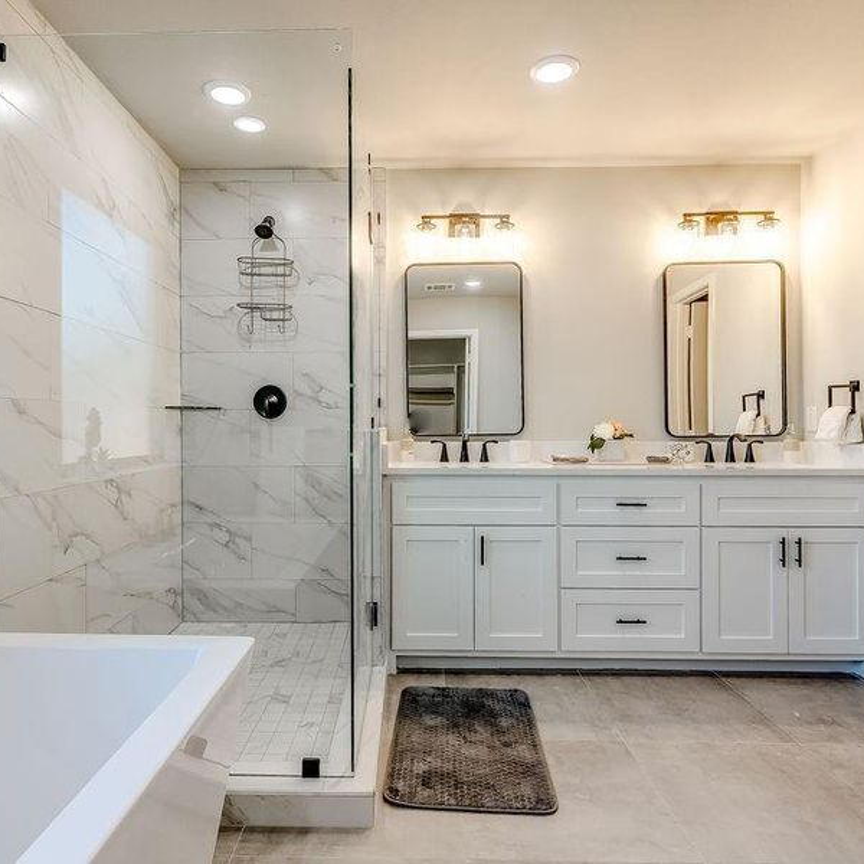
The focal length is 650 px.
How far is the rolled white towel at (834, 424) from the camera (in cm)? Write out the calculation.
Edge pixels: (833, 406), (833, 441)
Real size ≈ 15.9 cm
Size in pixels = 441 - 406 = 35 px
Depth = focal length · real size / size in pixels = 650 · 15.9 / 35 = 295.3 cm
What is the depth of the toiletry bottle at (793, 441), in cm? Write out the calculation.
Edge pixels: (792, 424), (792, 463)
Real size ≈ 19.5 cm
Size in pixels = 463 - 424 = 39 px
Depth = focal length · real size / size in pixels = 650 · 19.5 / 39 = 325.0 cm
